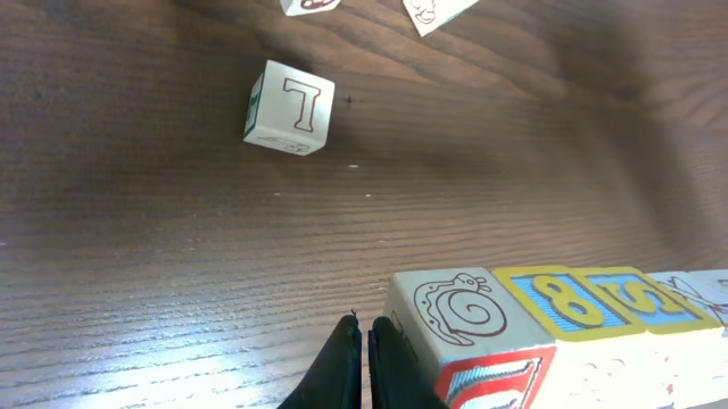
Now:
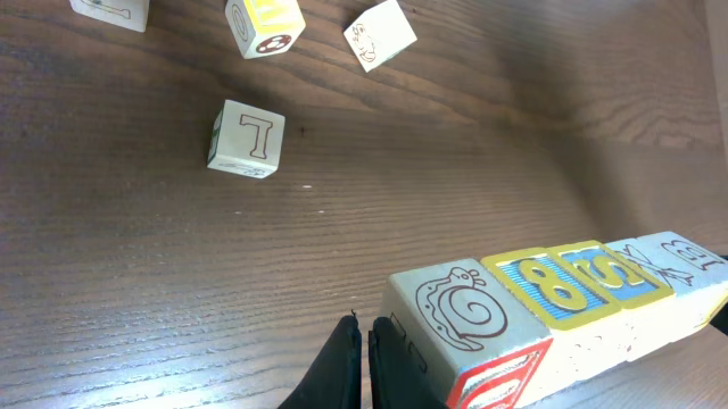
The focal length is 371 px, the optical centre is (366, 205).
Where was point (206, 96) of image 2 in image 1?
[243, 57]
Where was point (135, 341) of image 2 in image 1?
[163, 336]
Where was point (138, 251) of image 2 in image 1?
[166, 235]
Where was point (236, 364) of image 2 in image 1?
[272, 364]
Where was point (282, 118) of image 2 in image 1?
[331, 85]
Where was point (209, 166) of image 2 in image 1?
[246, 140]
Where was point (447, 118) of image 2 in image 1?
[507, 93]
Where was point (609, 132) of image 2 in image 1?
[680, 114]
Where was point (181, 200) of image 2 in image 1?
[214, 178]
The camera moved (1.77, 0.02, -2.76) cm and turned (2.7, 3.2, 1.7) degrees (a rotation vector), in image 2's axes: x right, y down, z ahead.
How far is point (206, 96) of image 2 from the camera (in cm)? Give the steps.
In image 1: (243, 57)
Lens distortion: small
Corrected for the turn = (243, 57) rotated by (-2.7, -3.2, -1.7) degrees = (218, 78)
Parallax in y = 78 - 96 = -18 px
Pixels from centre = 78 - 205 = -127 px
Depth = (focal length × move down - pixels from centre × move ahead) / parallax = (371 × 0.02 - (-127) × (-2.76)) / (-18) = (7.42 - 350.52) / (-18) = -343.1 / (-18) = 19.1 cm
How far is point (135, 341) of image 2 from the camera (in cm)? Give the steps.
In image 1: (163, 336)
Lens distortion: small
Corrected for the turn = (163, 336) rotated by (-2.7, -3.2, -1.7) degrees = (136, 367)
Parallax in y = 367 - 341 = 26 px
Pixels from centre = 367 - 205 = 162 px
Depth = (focal length × move down - pixels from centre × move ahead) / parallax = (371 × 0.02 - 162 × (-2.76)) / 26 = (7.42 - (-447.12)) / 26 = 454.54 / 26 = 17.5 cm
